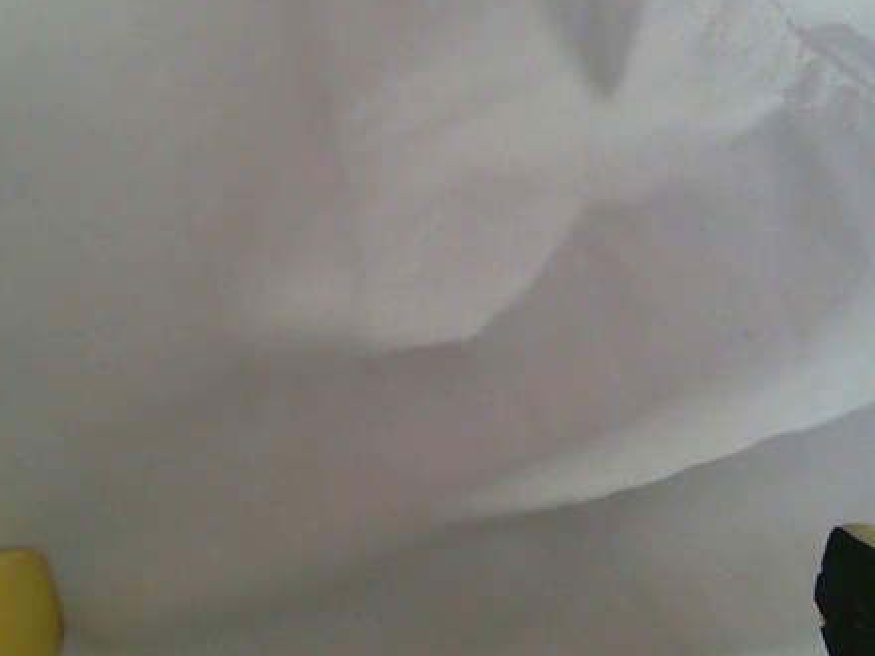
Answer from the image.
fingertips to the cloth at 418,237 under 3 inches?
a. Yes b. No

a.

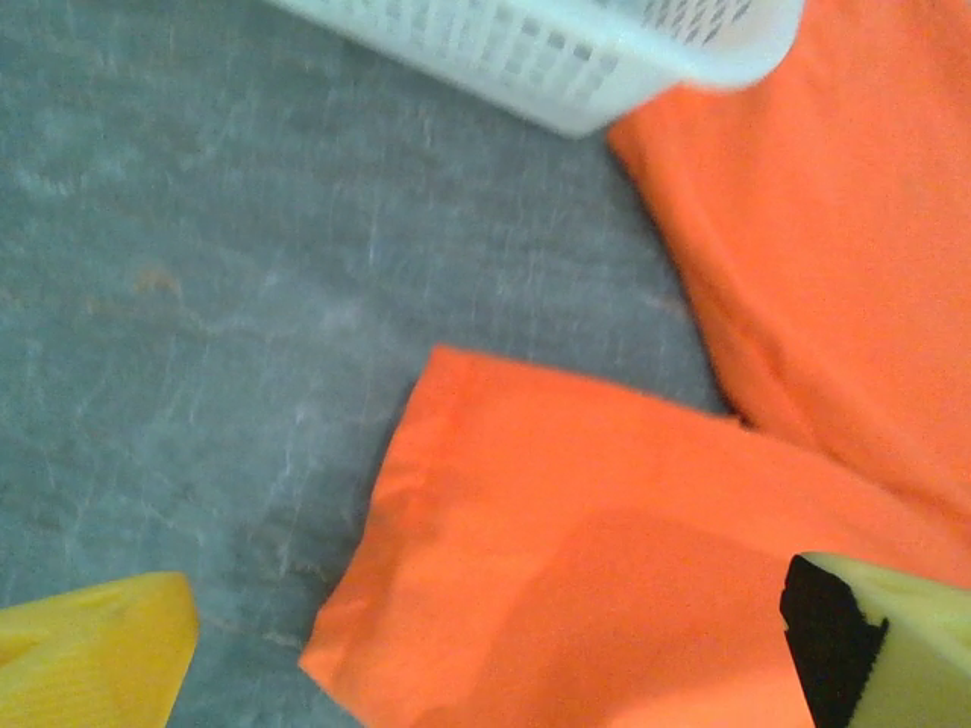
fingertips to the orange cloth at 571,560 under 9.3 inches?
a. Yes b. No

a.

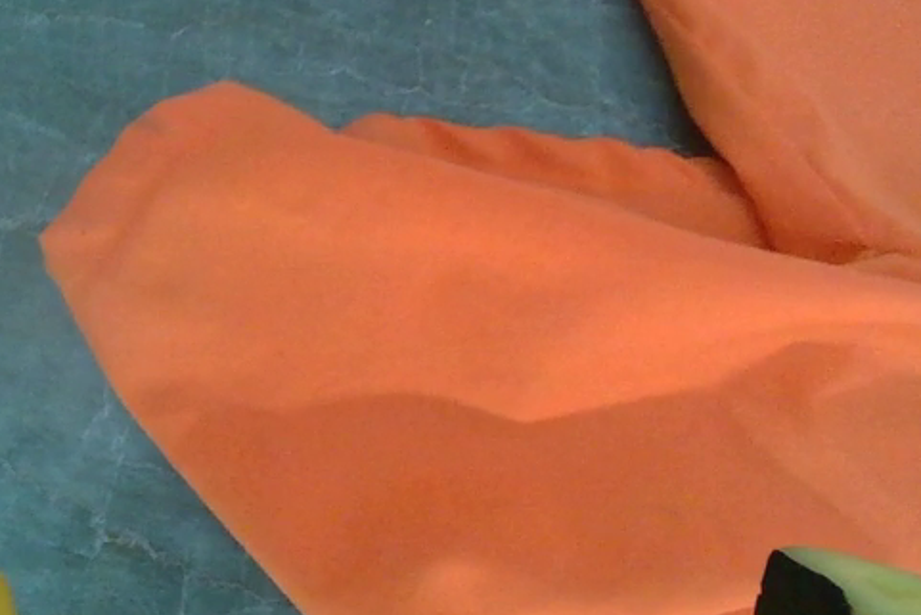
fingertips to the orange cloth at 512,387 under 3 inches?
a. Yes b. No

b.

